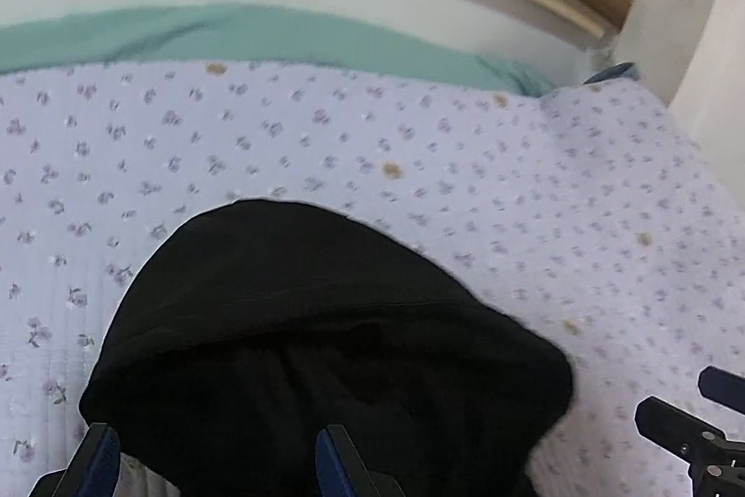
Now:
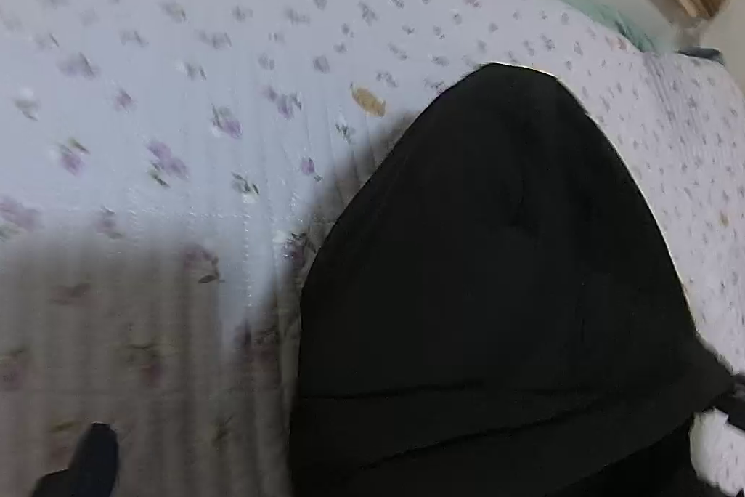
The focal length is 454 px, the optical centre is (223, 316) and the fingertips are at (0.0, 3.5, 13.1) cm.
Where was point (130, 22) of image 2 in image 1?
[30, 219]
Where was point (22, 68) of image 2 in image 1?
out of view
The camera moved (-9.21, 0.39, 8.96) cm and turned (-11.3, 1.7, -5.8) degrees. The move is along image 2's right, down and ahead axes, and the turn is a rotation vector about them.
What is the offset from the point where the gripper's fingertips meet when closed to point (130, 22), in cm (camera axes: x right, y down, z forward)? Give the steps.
Same point in image 1: (30, 219)
Lens distortion: too large to triangulate
Estimated depth ~ 18.7 cm
Right of the camera ~ -4.6 cm
Down from the camera ~ -14.6 cm
From the fingertips = (right, down, depth) - fingertips = (-4.6, -14.6, 18.7) - (0.0, 3.5, 13.1) = (-4.6, -18.1, 5.6) cm
If I closed now, would that point be between the fingertips? no
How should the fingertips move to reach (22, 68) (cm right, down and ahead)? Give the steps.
Same point in image 1: out of view, so can't triangulate
Estimated depth ~ 16.6 cm
Right of the camera ~ -9.0 cm
Down from the camera ~ -11.1 cm
From the fingertips = (right, down, depth) - fingertips = (-9.0, -11.1, 16.6) - (0.0, 3.5, 13.1) = (-9.0, -14.6, 3.5) cm
If I closed now, would that point be between the fingertips? no
